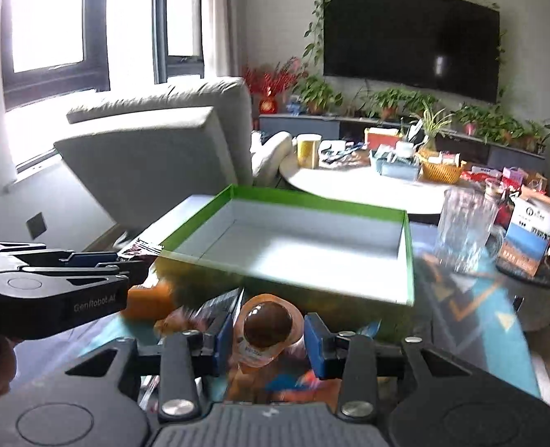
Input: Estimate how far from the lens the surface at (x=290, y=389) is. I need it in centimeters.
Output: The surface at (x=290, y=389) sits about 18.3 cm away.
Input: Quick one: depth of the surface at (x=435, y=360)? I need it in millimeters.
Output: Roughly 73 mm.
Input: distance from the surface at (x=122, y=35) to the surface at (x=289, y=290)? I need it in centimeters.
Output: Somewhere around 185.7 cm.
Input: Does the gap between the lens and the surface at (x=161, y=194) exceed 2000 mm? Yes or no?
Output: no
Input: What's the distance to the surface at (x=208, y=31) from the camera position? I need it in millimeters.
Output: The camera is 2033 mm from the surface at (x=208, y=31).
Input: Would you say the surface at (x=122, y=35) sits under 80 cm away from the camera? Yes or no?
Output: no
